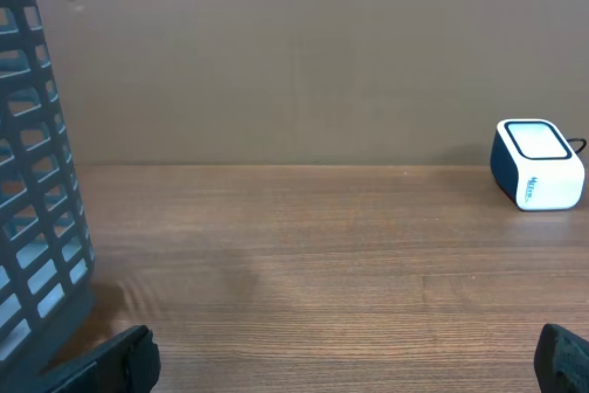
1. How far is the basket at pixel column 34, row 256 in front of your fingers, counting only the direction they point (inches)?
5.8 inches.
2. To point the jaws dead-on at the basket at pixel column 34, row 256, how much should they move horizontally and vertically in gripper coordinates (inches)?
Left by 8.5 inches and down by 2.7 inches.
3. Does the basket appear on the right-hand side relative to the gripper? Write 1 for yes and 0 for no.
0
